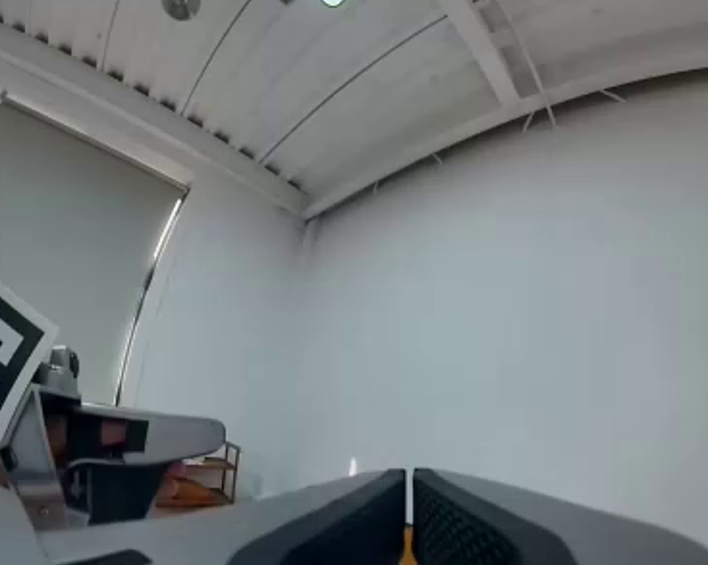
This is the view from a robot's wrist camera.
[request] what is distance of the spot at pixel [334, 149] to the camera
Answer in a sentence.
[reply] From where the picture was taken, the spot at pixel [334, 149] is about 227.0 centimetres away.
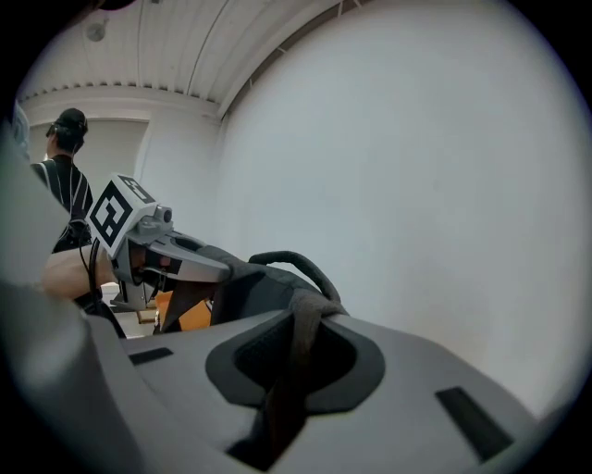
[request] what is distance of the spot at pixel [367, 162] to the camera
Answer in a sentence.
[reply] From where the picture was taken, the spot at pixel [367, 162] is about 35.8 centimetres away.
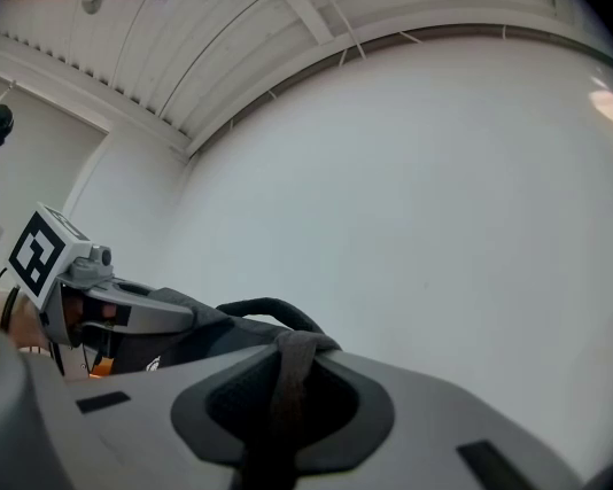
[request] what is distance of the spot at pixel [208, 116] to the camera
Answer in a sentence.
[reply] From where the picture was taken, the spot at pixel [208, 116] is about 154.8 centimetres away.
